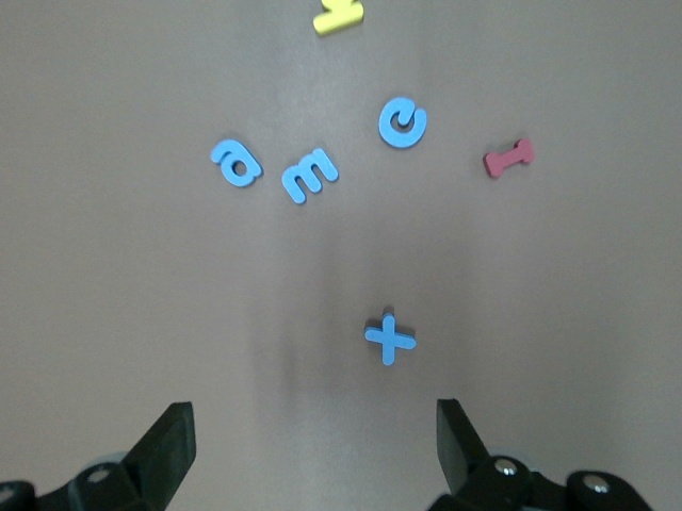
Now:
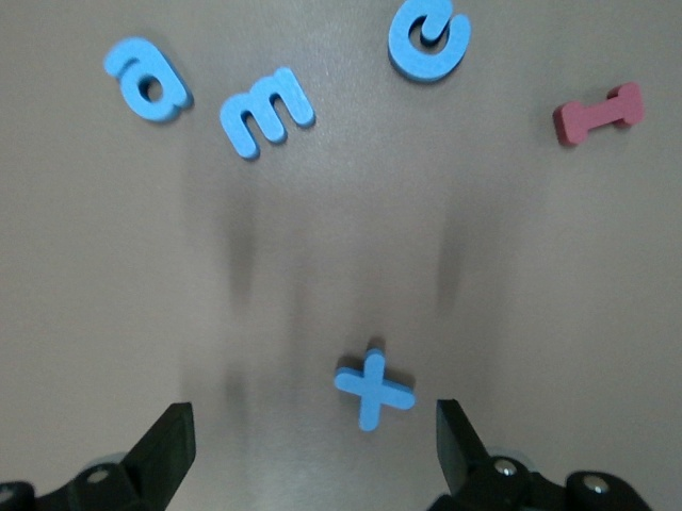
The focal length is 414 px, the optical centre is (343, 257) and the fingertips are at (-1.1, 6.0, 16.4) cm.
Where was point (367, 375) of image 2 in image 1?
[385, 329]
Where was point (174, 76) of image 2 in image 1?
[252, 159]
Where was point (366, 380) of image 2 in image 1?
[384, 333]
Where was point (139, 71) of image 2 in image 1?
[231, 159]
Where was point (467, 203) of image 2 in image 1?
[437, 218]
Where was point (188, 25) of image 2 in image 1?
[258, 128]
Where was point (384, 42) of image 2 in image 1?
[375, 126]
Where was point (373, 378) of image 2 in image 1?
[388, 331]
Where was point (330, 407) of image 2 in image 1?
[363, 352]
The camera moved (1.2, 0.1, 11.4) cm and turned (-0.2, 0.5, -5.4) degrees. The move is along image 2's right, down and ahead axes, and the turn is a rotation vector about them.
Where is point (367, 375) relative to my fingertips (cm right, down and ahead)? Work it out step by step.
In image 1: (385, 329)
Lens distortion: small
Corrected for the turn = (385, 329) rotated by (0.2, -0.5, 5.4) degrees = (374, 331)
Disparity in y = 331 - 375 = -44 px
Pixels from centre = 331 - 257 = 74 px
Depth = (focal length * move down - pixels from centre * move ahead) / disparity = (414 * 0.1 - 74 * 11.4) / (-44) = (41.4 - 843.6) / (-44) = -802.2 / (-44) = 18.2 cm
Right of the camera = (x - centre x) * depth / focal length = (367 - 343) * 18.2 / 414 = 1.1 cm
Down from the camera = (y - centre y) * depth / focal length = (375 - 257) * 18.2 / 414 = 5.2 cm
Offset = (right, down, depth) - fingertips = (1.1, 5.2, 18.2) - (-1.1, 6.0, 16.4) = (2.2, -0.8, 1.8) cm
Between the fingers? no
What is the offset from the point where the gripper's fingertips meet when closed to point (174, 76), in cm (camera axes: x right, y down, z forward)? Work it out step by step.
In image 1: (252, 159)
Lens distortion: small
Corrected for the turn = (252, 159) rotated by (0.2, -0.5, 5.4) degrees = (258, 149)
Disparity in x = 258 - 174 = 84 px
Pixels from centre = 258 - 343 = -85 px
Depth = (focal length * move right - pixels from centre * move ahead) / disparity = (414 * 1.2 - (-85) * 11.4) / 84 = (496.8 - (-969)) / 84 = 1465.8 / 84 = 17.4 cm
Right of the camera: about -7.2 cm
Down from the camera: about -7.8 cm
Offset = (right, down, depth) - fingertips = (-7.2, -7.8, 17.4) - (-1.1, 6.0, 16.4) = (-6.1, -13.8, 1.0) cm
Between the fingers? no
